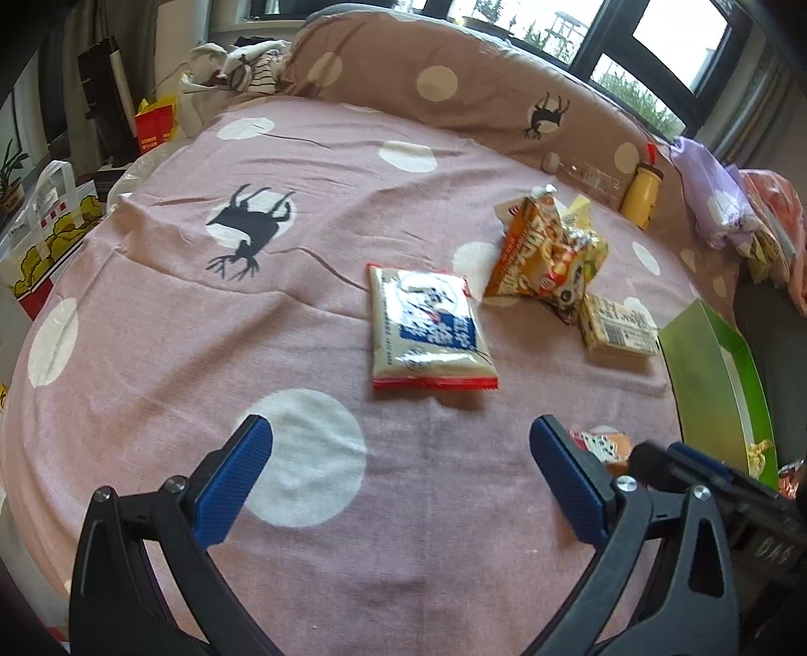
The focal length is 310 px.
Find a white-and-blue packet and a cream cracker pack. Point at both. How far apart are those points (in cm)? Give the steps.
White-and-blue packet: at (429, 328), depth: about 18.3 cm
Cream cracker pack: at (618, 326), depth: about 23.1 cm
Gap in the image plane: about 17.8 cm
Depth gap = 23.1 - 18.3 = 4.8 cm
Straight-line distance = sqrt(gap in the image plane^2 + depth gap^2) = sqrt(17.8^2 + 4.8^2) = 18.4 cm
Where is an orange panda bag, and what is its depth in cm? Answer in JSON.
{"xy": [535, 258], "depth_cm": 19.9}
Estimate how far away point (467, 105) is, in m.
0.420
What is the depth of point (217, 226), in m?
0.192
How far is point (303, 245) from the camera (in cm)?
19.8
